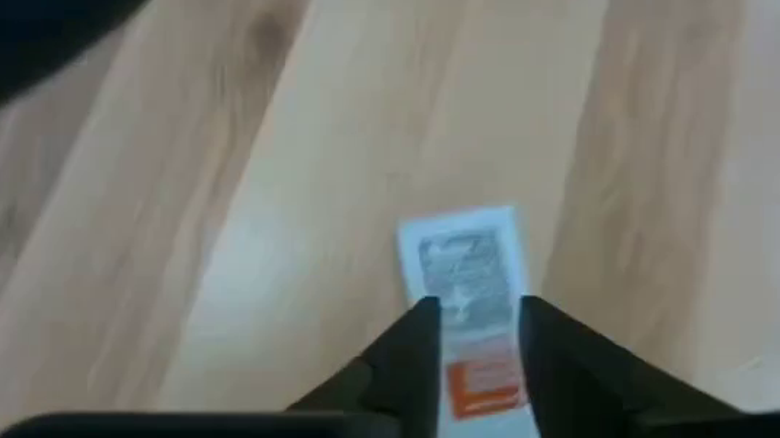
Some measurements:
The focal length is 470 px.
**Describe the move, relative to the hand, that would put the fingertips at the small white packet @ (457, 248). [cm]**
1 to the left; 1 up; 3 forward

